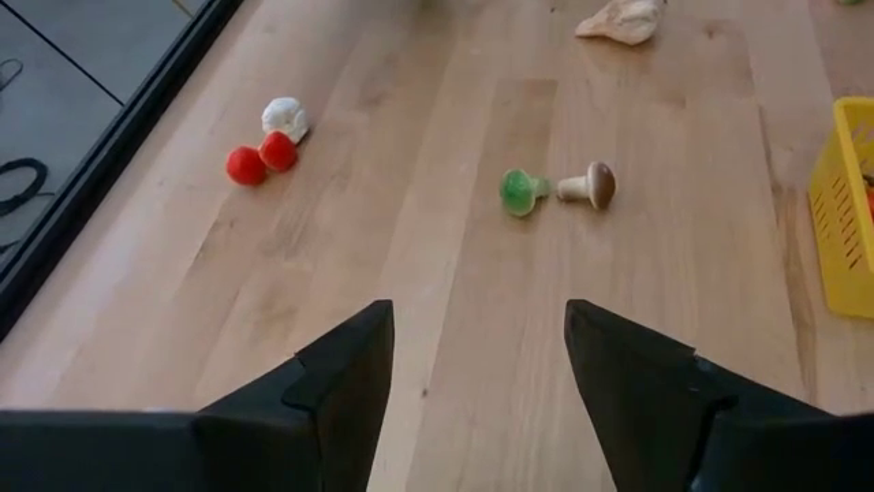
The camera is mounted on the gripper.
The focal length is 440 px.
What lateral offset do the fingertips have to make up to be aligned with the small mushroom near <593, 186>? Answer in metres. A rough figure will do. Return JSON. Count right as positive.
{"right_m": 0.08}
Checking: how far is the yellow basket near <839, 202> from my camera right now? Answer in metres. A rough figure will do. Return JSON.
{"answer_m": 0.22}
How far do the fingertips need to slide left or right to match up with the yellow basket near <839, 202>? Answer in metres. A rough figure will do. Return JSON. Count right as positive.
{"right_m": 0.19}
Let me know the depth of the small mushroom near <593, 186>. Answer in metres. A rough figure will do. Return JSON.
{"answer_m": 0.27}
